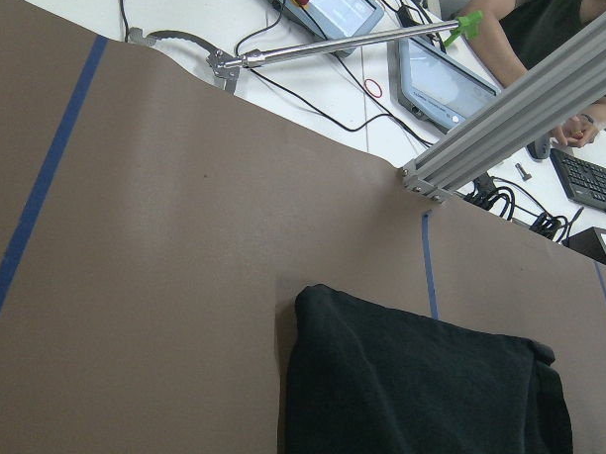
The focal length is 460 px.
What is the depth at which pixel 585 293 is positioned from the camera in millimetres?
705

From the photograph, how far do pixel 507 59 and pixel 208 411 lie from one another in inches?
44.26

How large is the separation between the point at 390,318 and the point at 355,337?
0.205ft

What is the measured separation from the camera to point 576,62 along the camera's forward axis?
414mm

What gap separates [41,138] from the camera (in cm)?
35.6

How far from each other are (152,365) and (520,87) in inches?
16.61

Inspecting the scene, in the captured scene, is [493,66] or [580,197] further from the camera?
[493,66]

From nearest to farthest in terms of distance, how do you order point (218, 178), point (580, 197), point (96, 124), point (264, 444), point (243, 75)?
point (264, 444)
point (96, 124)
point (218, 178)
point (243, 75)
point (580, 197)

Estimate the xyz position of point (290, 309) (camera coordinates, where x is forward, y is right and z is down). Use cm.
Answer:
(41.1, -1.1, 7.3)

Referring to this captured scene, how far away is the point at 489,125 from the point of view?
1.583ft

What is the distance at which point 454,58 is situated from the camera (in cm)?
108.4

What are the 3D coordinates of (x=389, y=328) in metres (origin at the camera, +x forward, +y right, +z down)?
(0.454, 0.085, 0.100)

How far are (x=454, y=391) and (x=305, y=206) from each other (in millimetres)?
237

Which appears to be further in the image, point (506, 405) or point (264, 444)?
point (506, 405)

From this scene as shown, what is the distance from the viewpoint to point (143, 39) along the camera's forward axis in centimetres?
58.9

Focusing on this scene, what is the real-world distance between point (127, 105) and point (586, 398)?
0.64 meters

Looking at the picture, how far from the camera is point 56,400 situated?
287 mm

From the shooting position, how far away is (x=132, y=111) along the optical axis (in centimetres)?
41.2

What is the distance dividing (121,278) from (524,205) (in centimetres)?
84.3

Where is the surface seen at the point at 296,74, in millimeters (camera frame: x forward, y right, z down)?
(746, -10, -247)

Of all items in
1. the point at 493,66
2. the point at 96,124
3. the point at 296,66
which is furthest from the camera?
the point at 493,66

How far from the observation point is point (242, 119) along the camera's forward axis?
0.48m

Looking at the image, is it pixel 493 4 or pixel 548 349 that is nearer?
pixel 548 349
